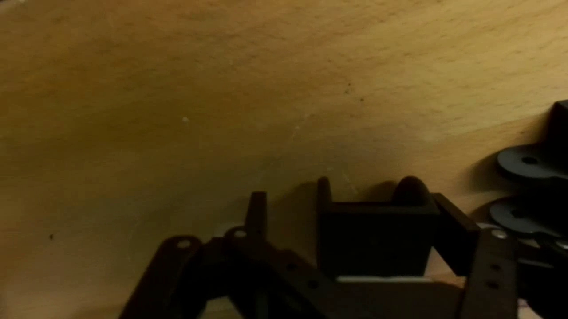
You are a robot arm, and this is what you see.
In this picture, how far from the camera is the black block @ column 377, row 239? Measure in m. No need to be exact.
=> 0.14 m
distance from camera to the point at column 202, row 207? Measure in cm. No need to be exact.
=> 19 cm
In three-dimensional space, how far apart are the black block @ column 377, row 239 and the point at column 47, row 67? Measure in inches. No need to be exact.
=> 6 in
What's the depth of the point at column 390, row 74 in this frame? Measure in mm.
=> 139 mm
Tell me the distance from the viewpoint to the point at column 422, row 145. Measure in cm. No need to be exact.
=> 16 cm
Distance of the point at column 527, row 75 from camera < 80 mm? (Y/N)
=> N
